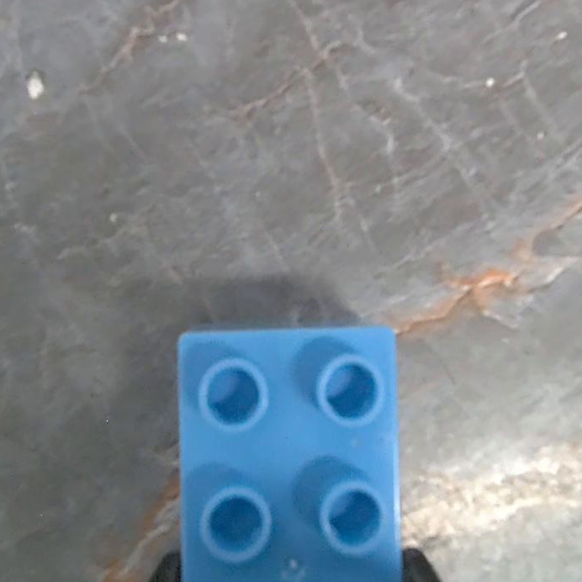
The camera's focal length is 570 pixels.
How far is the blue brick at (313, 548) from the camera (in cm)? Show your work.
Actual span ≈ 3.1 cm
Endpoints: (182, 552), (399, 547)
Span in the image = √((399 − 182)² + (552 − 547)²) = 217 px
Depth = focal length × actual span ÷ span in the image = 570 × 3.1 ÷ 217 = 8.1 cm
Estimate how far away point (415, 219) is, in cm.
10.3
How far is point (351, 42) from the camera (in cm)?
10.3
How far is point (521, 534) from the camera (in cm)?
10.3
